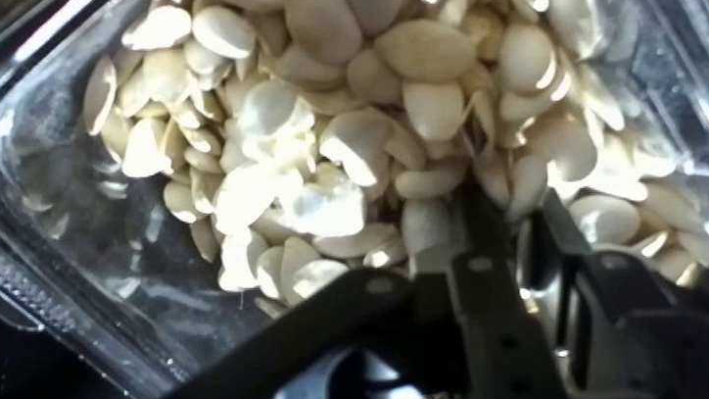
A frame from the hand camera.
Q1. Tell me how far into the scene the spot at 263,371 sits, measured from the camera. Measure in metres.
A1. Estimated at 0.100 m.

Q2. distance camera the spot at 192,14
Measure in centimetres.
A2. About 16.3 cm.

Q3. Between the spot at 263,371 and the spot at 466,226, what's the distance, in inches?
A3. It's about 2.6 in.

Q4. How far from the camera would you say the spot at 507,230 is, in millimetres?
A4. About 148 mm.

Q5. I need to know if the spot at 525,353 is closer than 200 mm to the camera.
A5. Yes.

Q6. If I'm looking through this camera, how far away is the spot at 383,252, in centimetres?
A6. It's roughly 16.9 cm from the lens.

